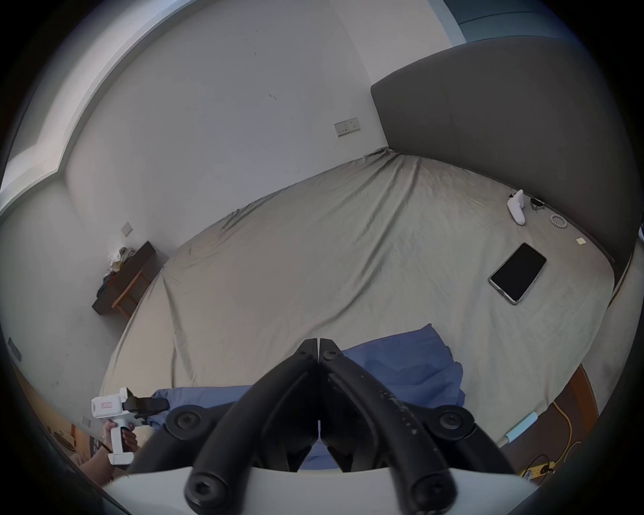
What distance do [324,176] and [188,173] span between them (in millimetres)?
1037

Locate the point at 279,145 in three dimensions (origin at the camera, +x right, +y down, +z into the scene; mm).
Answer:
(-293, -775, 1143)

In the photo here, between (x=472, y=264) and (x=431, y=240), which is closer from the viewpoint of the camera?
(x=472, y=264)

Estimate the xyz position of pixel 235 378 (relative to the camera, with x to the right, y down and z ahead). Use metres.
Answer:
(-0.168, 0.234, 0.296)

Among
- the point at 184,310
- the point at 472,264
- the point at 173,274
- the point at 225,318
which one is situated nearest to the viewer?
the point at 472,264

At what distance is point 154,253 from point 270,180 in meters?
1.39

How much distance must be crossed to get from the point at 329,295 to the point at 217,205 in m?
1.34

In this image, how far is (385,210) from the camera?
55.5 centimetres

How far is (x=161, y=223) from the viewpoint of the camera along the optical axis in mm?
1284

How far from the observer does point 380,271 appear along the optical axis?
383mm

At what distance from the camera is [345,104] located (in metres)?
1.02

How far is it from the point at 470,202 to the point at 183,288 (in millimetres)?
1128

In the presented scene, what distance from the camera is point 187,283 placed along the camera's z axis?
2.368 feet

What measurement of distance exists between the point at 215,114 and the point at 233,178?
508 millimetres

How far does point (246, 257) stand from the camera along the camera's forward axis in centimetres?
66.8

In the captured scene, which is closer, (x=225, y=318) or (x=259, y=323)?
(x=259, y=323)

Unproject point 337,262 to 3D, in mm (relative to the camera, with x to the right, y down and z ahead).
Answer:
(37, 10, 459)

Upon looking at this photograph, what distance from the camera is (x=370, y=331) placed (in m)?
0.29

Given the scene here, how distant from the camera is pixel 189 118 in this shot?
891 millimetres

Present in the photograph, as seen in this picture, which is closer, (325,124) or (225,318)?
(225,318)

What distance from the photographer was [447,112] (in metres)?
0.50

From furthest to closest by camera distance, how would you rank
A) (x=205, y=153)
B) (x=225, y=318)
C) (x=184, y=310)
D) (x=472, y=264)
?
(x=205, y=153)
(x=184, y=310)
(x=225, y=318)
(x=472, y=264)

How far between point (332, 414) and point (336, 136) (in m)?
1.42
